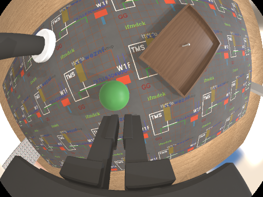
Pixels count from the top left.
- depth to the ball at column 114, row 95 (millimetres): 151
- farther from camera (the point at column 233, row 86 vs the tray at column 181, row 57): point at column 233, row 86
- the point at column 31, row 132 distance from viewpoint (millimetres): 257
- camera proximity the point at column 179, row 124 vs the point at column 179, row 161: point at column 179, row 124
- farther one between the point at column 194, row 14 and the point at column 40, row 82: point at column 40, row 82
